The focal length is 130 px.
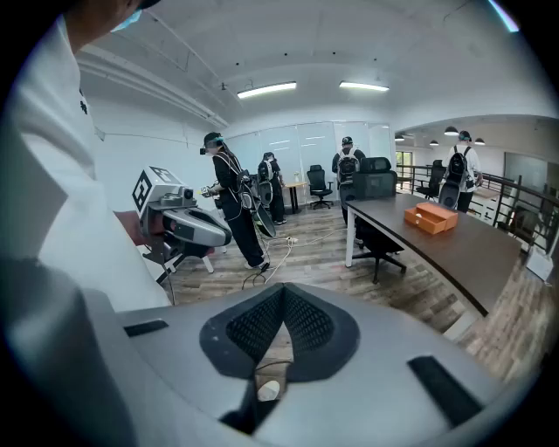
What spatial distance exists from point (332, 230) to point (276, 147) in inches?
111.25

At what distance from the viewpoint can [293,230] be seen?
2574mm

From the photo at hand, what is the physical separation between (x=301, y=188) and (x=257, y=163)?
4.942 feet

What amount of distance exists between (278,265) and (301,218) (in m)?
1.623

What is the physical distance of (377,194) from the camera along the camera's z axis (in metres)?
1.245

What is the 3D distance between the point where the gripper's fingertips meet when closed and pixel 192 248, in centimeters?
18.8

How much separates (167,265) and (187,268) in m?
0.362

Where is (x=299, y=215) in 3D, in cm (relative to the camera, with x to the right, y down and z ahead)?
(44.6, -15.0, 328.9)

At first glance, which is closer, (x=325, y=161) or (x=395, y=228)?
(x=395, y=228)

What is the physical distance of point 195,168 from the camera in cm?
260.1

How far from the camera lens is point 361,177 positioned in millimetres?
1269

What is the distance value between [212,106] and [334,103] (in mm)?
3394

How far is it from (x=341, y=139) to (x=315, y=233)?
3.079 meters

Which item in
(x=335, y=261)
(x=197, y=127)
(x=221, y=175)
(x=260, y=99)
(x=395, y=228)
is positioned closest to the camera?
(x=395, y=228)

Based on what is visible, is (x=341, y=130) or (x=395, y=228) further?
(x=341, y=130)

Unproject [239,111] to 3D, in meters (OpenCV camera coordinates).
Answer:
(-1.221, -3.224, 3.112)

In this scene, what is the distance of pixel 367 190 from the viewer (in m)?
1.274

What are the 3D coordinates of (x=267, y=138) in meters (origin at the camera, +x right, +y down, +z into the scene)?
(-0.396, -2.389, 3.428)

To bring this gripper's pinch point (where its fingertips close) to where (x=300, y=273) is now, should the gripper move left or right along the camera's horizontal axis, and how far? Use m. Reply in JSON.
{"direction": "right", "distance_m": 0.224}

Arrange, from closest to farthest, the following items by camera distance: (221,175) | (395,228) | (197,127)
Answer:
(395,228), (221,175), (197,127)

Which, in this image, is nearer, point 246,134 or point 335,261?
point 335,261

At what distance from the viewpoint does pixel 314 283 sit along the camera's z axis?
1.303 metres

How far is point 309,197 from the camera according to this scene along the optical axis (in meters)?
3.886

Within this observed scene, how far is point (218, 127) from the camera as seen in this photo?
10.593 feet

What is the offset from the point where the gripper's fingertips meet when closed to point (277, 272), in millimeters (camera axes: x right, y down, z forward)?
(-43, 579, 1441)

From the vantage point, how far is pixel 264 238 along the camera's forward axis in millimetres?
2396

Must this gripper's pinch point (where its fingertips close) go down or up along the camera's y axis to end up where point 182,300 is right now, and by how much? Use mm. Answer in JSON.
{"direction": "down", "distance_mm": 917}
